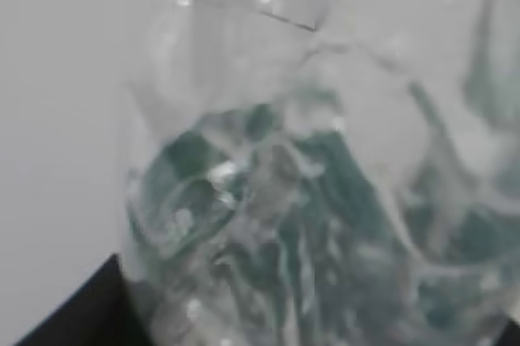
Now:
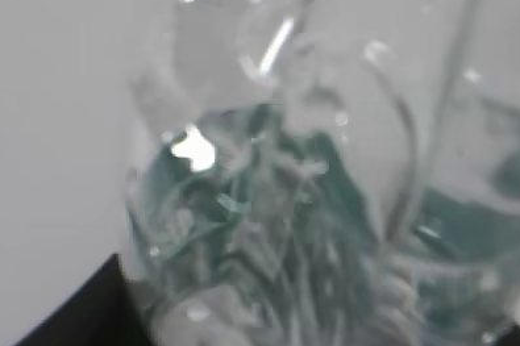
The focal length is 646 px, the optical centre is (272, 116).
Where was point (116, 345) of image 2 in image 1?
on the gripper
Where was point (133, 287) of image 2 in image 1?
on the gripper
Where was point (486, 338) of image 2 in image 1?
on the gripper
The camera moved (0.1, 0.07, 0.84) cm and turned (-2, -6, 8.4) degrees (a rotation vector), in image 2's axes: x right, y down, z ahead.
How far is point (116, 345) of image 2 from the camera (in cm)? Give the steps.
Match in image 1: it moves with the camera, so can't triangulate
Depth by eye ≈ 8.8 cm
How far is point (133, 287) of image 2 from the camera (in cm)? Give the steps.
Match in image 1: it moves with the camera, so can't triangulate
Depth by eye ≈ 10.1 cm
